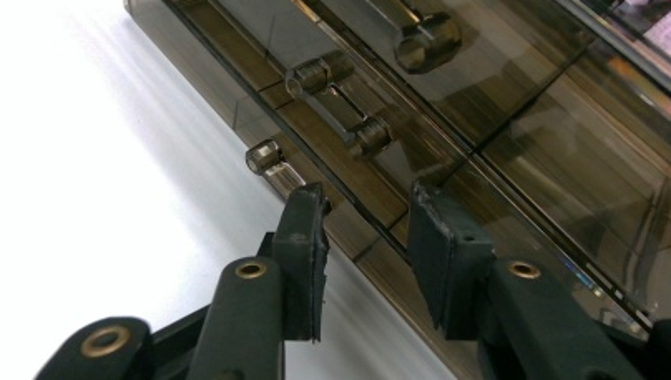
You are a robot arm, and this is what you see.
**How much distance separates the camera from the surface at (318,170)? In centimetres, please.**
10.7 centimetres

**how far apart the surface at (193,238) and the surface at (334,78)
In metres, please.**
0.077 metres

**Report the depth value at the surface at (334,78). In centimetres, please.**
9.0 centimetres

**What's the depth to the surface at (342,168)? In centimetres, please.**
10.5 centimetres

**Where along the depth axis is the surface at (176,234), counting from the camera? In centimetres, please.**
12.6 centimetres

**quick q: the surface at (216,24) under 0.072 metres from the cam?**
nope

